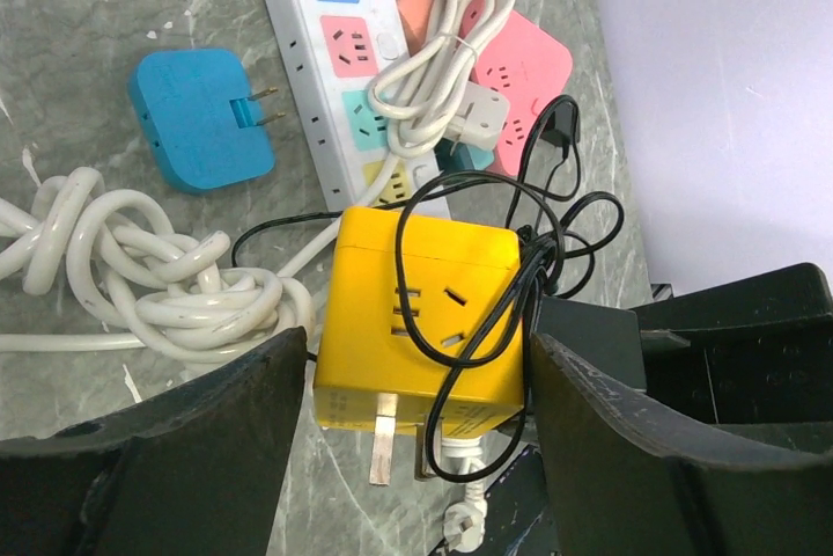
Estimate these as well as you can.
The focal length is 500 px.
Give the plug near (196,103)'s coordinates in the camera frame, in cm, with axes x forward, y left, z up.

23.8, 11.6, 8.5

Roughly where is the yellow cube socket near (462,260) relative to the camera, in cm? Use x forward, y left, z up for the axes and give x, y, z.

15.4, -0.7, 0.6

